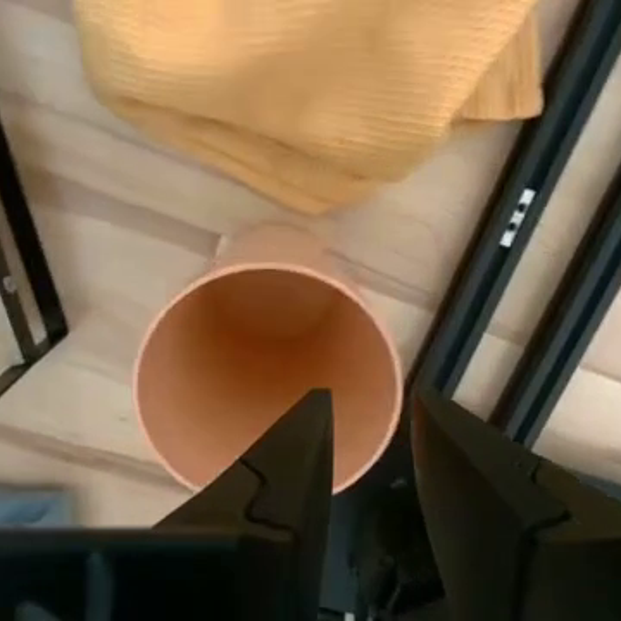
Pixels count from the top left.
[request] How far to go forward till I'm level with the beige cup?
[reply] Approx. 16.3 centimeters.
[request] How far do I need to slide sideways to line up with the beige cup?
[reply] Left: 4.0 centimeters.
